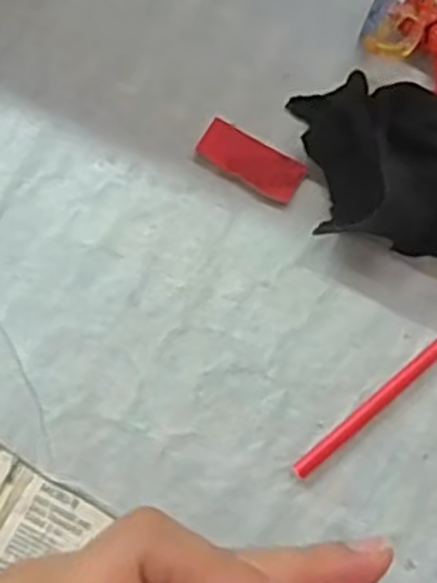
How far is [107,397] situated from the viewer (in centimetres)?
32.8

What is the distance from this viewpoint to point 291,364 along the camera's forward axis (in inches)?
12.75

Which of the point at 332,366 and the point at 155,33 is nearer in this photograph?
the point at 332,366

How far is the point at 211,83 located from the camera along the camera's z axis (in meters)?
0.35

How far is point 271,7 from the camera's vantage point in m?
0.36

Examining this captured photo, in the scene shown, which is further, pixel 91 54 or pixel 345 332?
pixel 91 54

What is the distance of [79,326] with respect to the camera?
334mm

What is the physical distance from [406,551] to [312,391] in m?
0.07

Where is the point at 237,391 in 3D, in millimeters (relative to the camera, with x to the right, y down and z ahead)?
(8, 38, 324)

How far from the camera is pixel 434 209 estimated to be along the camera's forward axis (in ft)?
0.98

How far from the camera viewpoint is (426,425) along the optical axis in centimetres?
31.3

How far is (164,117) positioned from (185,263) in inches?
2.52

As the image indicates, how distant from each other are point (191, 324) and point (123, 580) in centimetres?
15.2

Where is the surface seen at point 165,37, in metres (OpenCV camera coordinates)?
(-0.022, -0.109, 0.360)

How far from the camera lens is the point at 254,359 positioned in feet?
1.07

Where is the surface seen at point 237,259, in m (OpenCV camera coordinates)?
(0.008, -0.013, 0.335)

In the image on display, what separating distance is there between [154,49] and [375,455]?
0.626 ft

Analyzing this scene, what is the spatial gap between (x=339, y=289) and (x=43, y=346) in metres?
0.12

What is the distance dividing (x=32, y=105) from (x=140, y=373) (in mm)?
123

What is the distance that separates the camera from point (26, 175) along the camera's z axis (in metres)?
0.35
